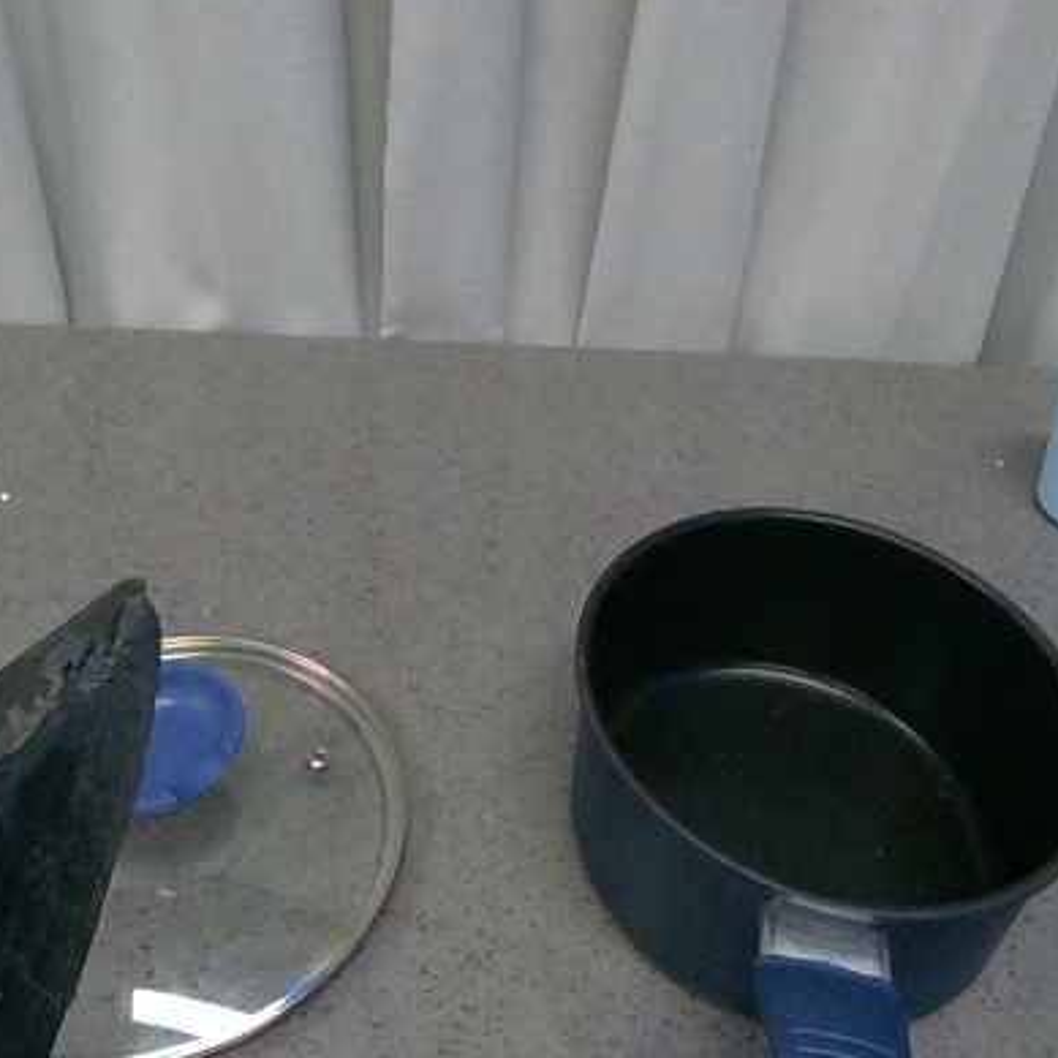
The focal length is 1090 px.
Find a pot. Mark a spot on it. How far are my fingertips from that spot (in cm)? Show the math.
Where the fingertips would meet: pixel (610, 619), depth ≈ 10.2 cm
Pot: pixel (833, 773), depth ≈ 42.3 cm
Forward = object depth - fingertip depth = 42.3 - 10.2 = 32.1 cm
Right of the fingertips ≈ 12.0 cm
Down from the fingertips ≈ 11.9 cm
Distance = sqrt(forward^2 + right^2 + down^2) = sqrt(32.1^2 + 12.0^2 + 11.9^2) = 36.3 cm
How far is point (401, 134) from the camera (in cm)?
59.8
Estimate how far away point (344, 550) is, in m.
0.52
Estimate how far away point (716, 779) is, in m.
0.42
